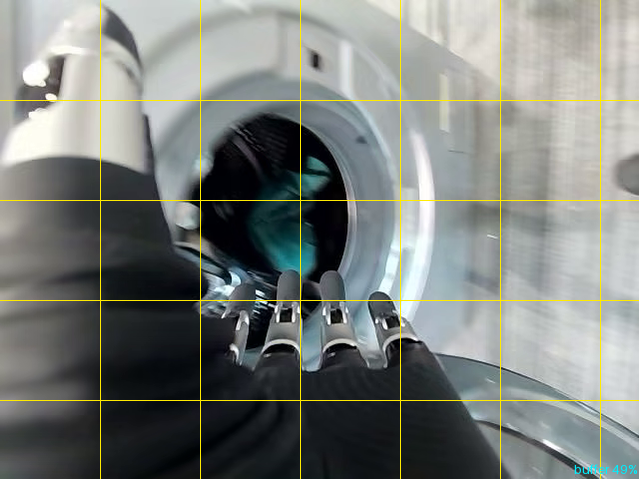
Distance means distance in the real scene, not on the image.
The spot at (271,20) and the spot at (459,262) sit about 20.1 inches from each other.
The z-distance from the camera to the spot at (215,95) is 10.9 inches.
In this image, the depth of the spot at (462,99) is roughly 21.7 inches.
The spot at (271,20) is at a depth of 12.0 inches.
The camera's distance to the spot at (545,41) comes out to 20.2 inches.
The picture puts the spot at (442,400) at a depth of 3.0 inches.
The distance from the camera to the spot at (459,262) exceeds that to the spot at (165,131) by 13.3 inches.
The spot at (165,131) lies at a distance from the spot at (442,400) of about 10.2 inches.
